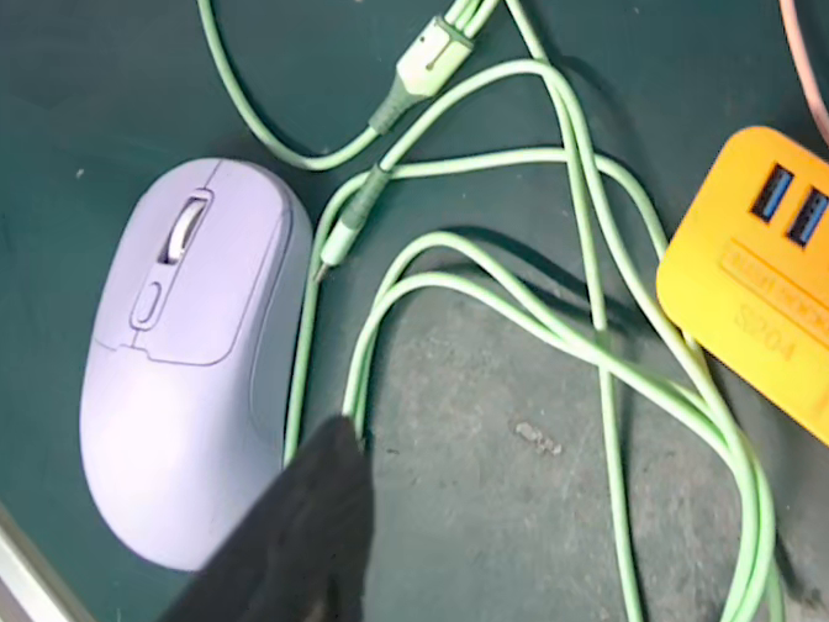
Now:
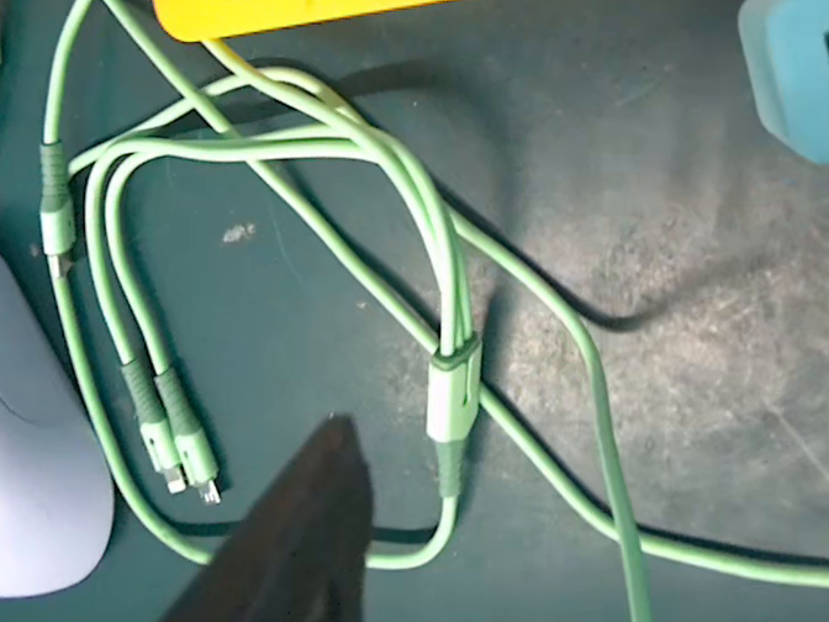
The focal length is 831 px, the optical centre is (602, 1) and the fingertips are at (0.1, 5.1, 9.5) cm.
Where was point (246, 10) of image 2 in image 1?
[747, 352]
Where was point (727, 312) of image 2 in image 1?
out of view
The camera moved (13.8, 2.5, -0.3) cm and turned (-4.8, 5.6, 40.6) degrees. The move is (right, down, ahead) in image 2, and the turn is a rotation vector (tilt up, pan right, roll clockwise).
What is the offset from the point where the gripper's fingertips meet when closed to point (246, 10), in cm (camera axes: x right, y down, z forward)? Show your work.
Same point in image 1: (747, 352)
Lens distortion: small
With the camera's turn undone = (747, 352) rotated by (4.8, -5.6, -40.6) degrees = (829, 129)
Parallax in x = 829 - 246 = 583 px
Pixels from centre = 829 - 602 = 227 px
Depth = (focal length * move right - pixels from centre * move ahead) / parallax = (831 * 13.8 - 227 * (-0.3)) / 583 = (11467.8 - (-68.1)) / 583 = 11535.9 / 583 = 19.8 cm
Right of the camera = (x - centre x) * depth / focal length = (246 - 602) * 19.8 / 831 = -8.5 cm
Down from the camera = (y - centre y) * depth / focal length = (10 - 1) * 19.8 / 831 = 0.2 cm
Offset = (right, down, depth) - fingertips = (-8.5, 0.2, 19.8) - (0.1, 5.1, 9.5) = (-8.6, -4.9, 10.3) cm
Would closing now pinch that exact spot? no
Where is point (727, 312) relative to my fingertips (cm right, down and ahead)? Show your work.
Same point in image 1: out of view, so can't triangulate
Estimated depth ~ 20.4 cm
Right of the camera ~ 3.1 cm
Down from the camera ~ 7.1 cm
Offset = (right, down, depth) - fingertips = (3.1, 7.1, 20.4) - (0.1, 5.1, 9.5) = (3.0, 2.0, 10.9) cm
Would closing now pinch that exact spot? no
